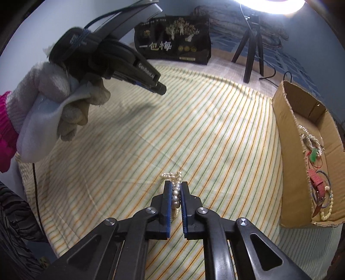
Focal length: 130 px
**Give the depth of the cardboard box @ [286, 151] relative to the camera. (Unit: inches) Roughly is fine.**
6 in

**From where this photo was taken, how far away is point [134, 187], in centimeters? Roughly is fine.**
16 cm

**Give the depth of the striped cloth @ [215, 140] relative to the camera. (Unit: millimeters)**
184 mm

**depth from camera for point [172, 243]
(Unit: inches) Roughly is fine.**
5 in

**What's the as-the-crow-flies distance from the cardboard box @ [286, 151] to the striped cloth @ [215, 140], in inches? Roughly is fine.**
5 in

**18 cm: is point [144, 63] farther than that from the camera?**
nope

